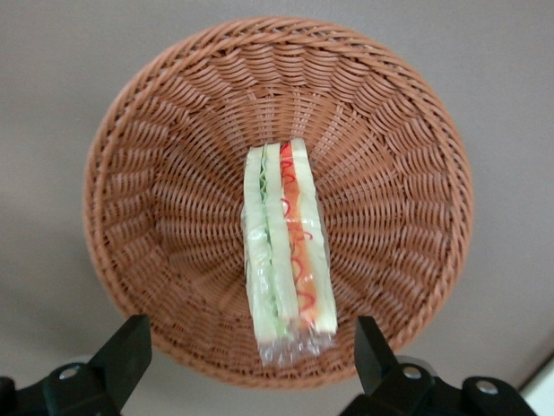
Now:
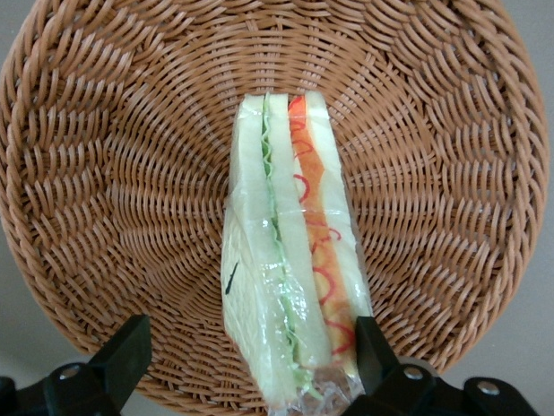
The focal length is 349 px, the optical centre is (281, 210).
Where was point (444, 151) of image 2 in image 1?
[402, 167]
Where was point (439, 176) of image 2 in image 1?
[402, 185]
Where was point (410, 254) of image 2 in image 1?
[389, 245]
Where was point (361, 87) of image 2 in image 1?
[336, 130]
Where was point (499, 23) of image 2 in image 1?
[421, 87]
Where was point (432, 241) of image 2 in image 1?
[404, 234]
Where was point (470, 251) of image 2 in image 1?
[429, 238]
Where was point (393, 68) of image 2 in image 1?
[357, 114]
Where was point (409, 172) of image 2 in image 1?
[379, 186]
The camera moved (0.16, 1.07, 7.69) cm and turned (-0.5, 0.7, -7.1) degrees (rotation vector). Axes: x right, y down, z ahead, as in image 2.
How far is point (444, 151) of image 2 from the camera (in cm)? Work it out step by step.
Match in image 1: (402, 167)
Lens distortion: small
Without the rotation = (402, 167) rotated by (0.5, -0.7, 7.1) degrees = (402, 179)
Disparity in x = 402 - 444 = -42 px
Pixels from centre = 402 - 281 = 121 px
Depth = (focal length × move right - pixels from centre × move ahead) / disparity = (349 × 0.16 - 121 × 7.69) / (-42) = (55.84 - 930.49) / (-42) = -874.65 / (-42) = 20.8 cm
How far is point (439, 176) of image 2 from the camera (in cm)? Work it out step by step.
Match in image 1: (402, 185)
Lens distortion: small
Without the rotation = (402, 185) rotated by (0.5, -0.7, 7.1) degrees = (400, 197)
Disparity in x = 400 - 439 = -39 px
Pixels from centre = 400 - 281 = 119 px
Depth = (focal length × move right - pixels from centre × move ahead) / disparity = (349 × 0.16 - 119 × 7.69) / (-39) = (55.84 - 915.11) / (-39) = -859.27 / (-39) = 22.0 cm
